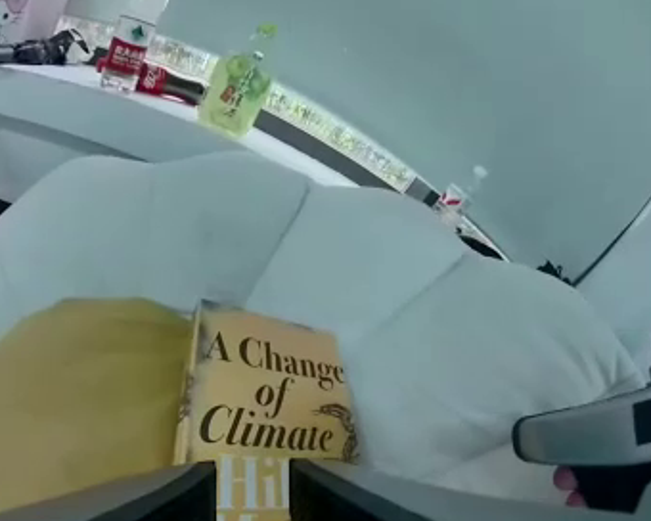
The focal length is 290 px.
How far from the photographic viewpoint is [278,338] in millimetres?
273

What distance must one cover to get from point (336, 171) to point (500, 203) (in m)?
0.504

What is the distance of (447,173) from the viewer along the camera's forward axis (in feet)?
2.582

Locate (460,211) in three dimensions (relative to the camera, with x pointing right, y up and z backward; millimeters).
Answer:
(317, 120, -698)

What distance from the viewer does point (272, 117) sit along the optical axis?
71.6 centimetres

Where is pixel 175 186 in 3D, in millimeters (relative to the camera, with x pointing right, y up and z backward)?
(-177, 97, -325)

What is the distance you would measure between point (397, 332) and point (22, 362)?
0.381m

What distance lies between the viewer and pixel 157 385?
0.203 m

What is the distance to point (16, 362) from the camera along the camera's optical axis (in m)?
0.138

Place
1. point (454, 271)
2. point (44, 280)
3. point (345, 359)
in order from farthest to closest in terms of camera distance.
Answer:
point (454, 271), point (345, 359), point (44, 280)

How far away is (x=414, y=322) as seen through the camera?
341 mm

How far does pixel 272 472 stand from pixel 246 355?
0.101 meters

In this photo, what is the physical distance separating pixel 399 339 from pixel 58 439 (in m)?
0.345

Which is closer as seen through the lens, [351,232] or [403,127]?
[351,232]

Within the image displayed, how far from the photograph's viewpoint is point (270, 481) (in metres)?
0.164

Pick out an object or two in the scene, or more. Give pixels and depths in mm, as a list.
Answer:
- white seat (475, 338): 301 mm

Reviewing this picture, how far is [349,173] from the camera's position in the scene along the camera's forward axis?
83.4 cm

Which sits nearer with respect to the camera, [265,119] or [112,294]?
[112,294]
